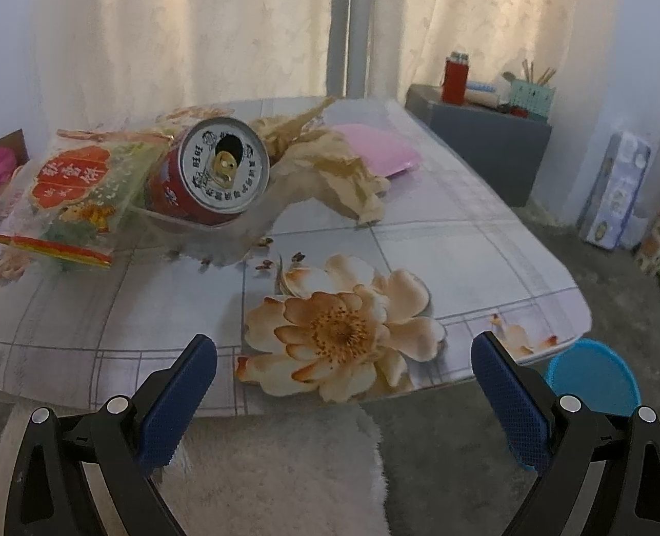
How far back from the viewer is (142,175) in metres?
0.181

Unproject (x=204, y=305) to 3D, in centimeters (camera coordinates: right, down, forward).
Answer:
(-7.0, 2.1, 16.6)

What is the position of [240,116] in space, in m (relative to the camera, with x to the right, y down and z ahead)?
(-0.137, -0.224, 0.421)

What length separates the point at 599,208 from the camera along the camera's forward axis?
0.898 m

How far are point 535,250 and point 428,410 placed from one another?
0.451 meters

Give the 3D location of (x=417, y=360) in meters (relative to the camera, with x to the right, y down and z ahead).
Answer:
(0.043, 0.046, 0.149)

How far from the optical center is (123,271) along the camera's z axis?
7.17 inches

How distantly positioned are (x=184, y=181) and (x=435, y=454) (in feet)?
1.905

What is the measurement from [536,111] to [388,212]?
114.2 cm

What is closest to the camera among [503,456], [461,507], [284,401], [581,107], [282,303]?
[284,401]

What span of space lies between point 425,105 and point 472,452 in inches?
38.91

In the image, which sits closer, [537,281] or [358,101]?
[537,281]

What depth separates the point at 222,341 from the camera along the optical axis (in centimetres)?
15.0

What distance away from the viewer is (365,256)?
0.198 meters

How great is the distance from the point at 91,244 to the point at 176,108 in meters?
1.101

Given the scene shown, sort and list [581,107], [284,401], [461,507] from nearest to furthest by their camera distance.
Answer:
1. [284,401]
2. [461,507]
3. [581,107]

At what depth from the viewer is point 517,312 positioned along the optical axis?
6.49 inches

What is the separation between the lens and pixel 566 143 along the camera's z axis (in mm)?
954

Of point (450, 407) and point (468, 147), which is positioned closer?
point (450, 407)

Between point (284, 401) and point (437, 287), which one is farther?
point (437, 287)

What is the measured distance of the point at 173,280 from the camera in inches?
7.03

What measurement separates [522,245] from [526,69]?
1095 millimetres

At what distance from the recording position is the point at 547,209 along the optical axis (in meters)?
1.132
